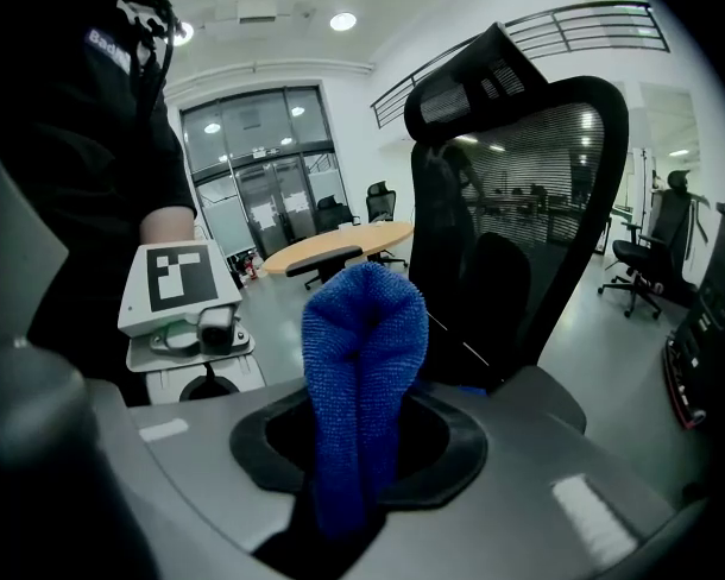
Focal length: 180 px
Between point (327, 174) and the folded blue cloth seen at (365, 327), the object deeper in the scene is point (327, 174).
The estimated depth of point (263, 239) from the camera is 3.88 meters.
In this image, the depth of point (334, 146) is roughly 3.85 meters.
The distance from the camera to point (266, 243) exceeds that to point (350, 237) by 2.83 meters.
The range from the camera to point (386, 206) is 2.20 meters.
